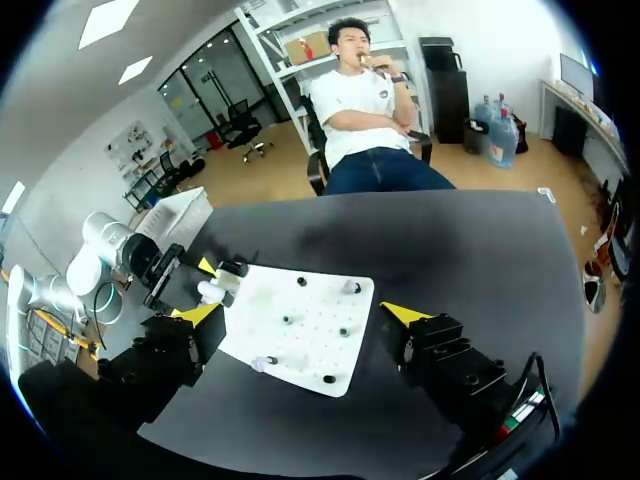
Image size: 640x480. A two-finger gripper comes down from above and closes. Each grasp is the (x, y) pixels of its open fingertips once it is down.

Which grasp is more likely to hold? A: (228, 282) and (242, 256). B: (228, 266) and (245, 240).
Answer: A

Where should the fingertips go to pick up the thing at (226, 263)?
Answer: [[230, 279], [241, 259]]

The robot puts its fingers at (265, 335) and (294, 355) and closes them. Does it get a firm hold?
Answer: No

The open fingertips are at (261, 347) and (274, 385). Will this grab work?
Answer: Yes

